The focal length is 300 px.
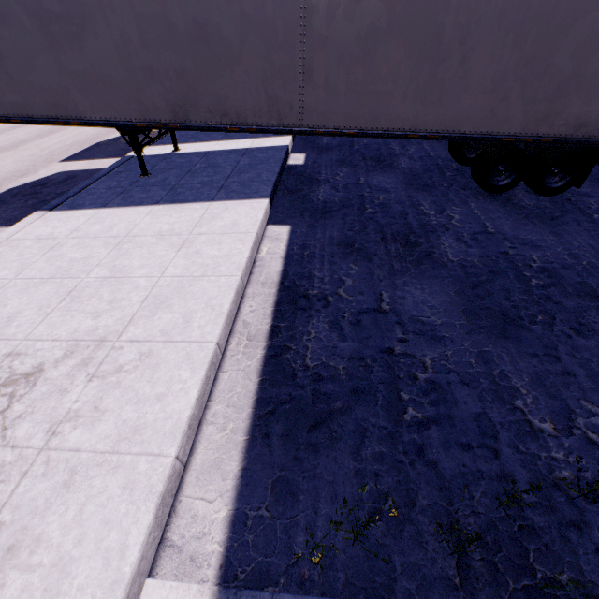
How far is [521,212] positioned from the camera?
6.84 m

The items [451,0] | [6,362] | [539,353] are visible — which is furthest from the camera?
[451,0]

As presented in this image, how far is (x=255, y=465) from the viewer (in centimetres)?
294

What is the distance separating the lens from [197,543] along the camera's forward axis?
2.50 m

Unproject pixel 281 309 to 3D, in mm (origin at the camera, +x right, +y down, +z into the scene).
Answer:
(-279, 150, 4574)

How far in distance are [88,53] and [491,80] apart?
27.3 feet

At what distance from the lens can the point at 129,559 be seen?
80.7 inches

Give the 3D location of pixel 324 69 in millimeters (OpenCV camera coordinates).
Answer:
(507, -4696, 6121)

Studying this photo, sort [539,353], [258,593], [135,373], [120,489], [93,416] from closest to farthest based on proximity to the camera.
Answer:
[258,593]
[120,489]
[93,416]
[135,373]
[539,353]

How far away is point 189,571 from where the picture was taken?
2375 mm

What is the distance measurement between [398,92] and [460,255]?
3693 millimetres

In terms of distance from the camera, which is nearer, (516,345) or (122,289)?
(516,345)

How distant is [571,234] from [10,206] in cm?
1338

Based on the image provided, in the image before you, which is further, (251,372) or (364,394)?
(251,372)

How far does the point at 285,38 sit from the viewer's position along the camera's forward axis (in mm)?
5848

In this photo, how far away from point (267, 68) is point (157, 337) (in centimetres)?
592

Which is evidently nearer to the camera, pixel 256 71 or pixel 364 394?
pixel 364 394

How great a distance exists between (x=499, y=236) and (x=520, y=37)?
3.62 meters

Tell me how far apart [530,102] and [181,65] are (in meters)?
7.30

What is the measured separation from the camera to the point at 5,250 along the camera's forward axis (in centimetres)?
555

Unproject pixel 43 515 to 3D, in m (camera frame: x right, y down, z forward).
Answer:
(-1.96, 1.65, 2.29)

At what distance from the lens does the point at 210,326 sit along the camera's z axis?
3.66m

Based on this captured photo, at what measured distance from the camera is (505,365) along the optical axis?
12.4ft
